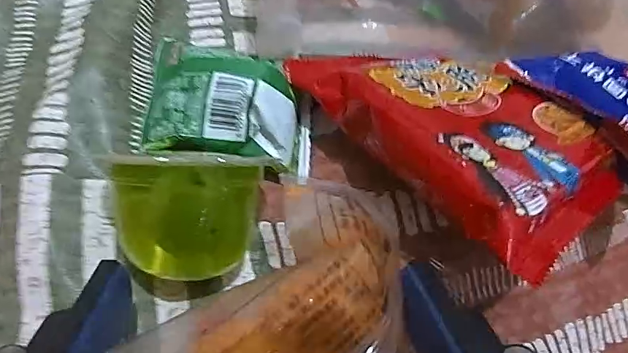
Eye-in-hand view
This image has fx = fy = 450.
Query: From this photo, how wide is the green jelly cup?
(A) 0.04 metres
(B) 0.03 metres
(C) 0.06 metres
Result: A
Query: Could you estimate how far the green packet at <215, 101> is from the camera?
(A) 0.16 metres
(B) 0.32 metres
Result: A
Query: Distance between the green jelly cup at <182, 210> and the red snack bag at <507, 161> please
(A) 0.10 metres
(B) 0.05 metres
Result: A
